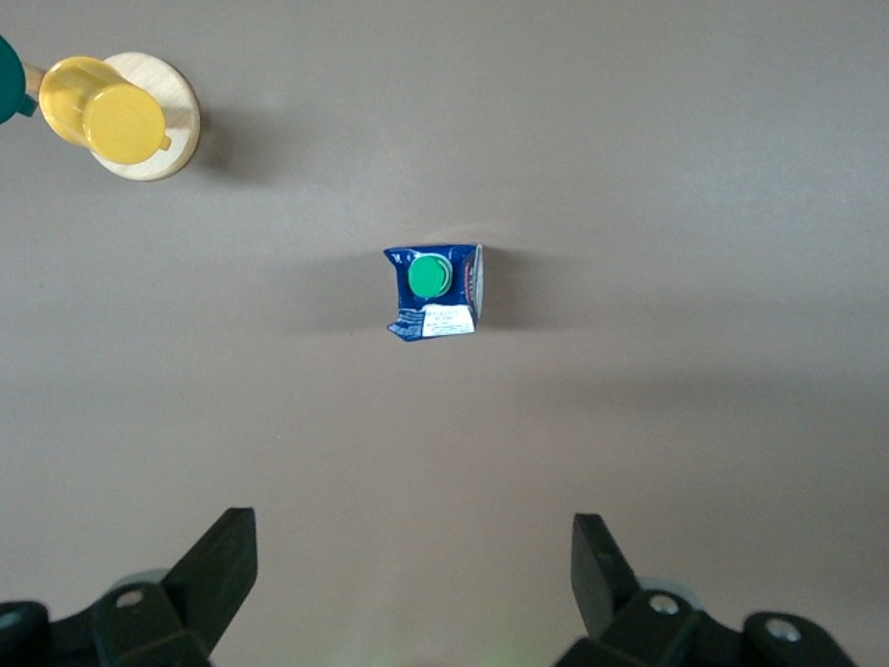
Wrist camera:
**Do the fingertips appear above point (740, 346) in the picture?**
no

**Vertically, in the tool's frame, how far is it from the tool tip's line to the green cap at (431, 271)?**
0.091 m up

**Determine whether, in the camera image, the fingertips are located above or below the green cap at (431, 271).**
below

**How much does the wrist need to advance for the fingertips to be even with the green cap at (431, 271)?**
0.244 m

